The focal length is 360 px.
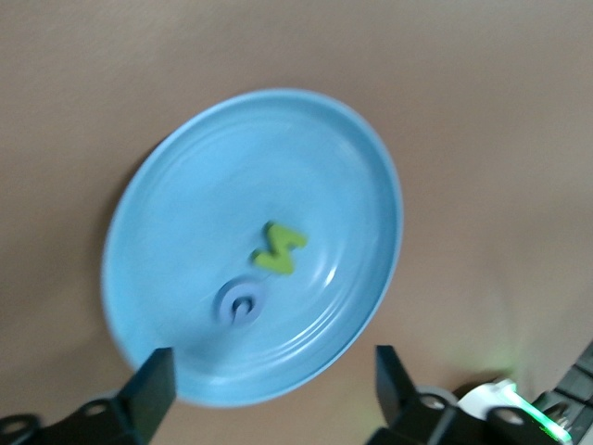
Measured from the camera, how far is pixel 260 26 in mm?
201

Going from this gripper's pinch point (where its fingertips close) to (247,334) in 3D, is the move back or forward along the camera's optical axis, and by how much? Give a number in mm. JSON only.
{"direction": "forward", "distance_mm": 79}

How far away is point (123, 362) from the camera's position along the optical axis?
21.2cm

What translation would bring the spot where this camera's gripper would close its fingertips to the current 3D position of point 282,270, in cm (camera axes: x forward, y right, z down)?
(7.5, 0.0, -2.9)

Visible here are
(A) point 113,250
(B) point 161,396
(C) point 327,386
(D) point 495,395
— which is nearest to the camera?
(B) point 161,396

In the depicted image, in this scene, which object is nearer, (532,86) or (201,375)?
(201,375)

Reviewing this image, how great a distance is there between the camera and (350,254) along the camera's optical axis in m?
0.272

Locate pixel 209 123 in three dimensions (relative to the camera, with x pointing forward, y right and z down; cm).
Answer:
(18.3, -4.5, -5.1)

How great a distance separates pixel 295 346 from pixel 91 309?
13.7 cm

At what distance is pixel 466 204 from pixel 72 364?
0.332m

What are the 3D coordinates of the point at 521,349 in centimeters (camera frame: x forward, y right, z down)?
(48.9, 30.6, 17.2)

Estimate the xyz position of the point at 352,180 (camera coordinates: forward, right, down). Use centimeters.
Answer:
(25.2, 3.8, -3.1)

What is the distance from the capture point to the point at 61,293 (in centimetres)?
18.6

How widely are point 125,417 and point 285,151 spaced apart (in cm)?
16.2

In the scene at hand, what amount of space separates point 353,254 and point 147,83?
177 millimetres

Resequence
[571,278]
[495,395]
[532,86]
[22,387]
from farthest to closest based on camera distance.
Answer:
[571,278]
[495,395]
[532,86]
[22,387]

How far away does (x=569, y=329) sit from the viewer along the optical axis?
1.837ft

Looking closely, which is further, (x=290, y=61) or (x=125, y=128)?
(x=290, y=61)

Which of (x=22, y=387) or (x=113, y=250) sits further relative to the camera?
(x=22, y=387)

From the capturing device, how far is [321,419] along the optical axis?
317 millimetres

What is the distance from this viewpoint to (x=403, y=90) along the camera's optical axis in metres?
0.264

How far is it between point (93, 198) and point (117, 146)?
29 mm

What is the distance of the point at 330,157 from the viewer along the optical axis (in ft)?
0.784

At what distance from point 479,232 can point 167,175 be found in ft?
1.011

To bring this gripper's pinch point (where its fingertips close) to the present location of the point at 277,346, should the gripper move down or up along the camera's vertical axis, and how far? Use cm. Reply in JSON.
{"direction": "down", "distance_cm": 2.8}

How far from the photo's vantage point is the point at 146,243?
0.628ft

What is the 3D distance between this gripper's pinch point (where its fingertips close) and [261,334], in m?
0.088
